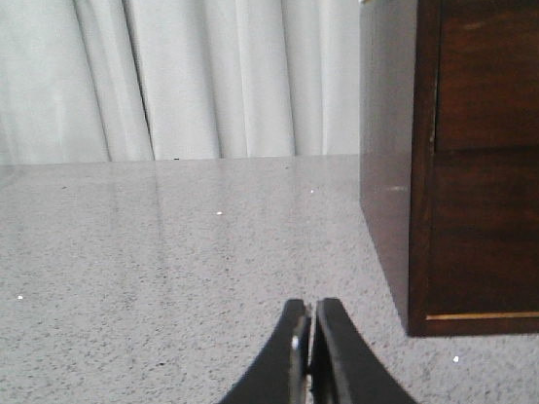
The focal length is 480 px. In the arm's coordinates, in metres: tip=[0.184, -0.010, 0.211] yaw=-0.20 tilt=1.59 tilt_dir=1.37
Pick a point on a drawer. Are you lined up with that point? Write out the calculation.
Drawer: pixel (530, 70)
Where the gripper would land if it went straight down: below the image
Gap right in the image ≈ 0.118 m
Gap up in the image ≈ 0.161 m
Image right, in the arm's axes = (cos(yaw), sin(yaw)) = (cos(-0.20), sin(-0.20)) = (0.980, -0.199)
Image up, in the arm's axes = (-sin(yaw), cos(yaw)) = (0.199, 0.980)
Move = gap right × image right + gap up × image up = 0.118 × (0.980, -0.199) + 0.161 × (0.199, 0.980) = (0.148, 0.134) m
New position = tip + move = (0.184, -0.010) + (0.148, 0.134) = (0.332, 0.124) m
Length of the move = √(0.148² + 0.134²) = 0.200 m
Lined up (within 0.02 m)? 0.200 ≥ 0.02, so no
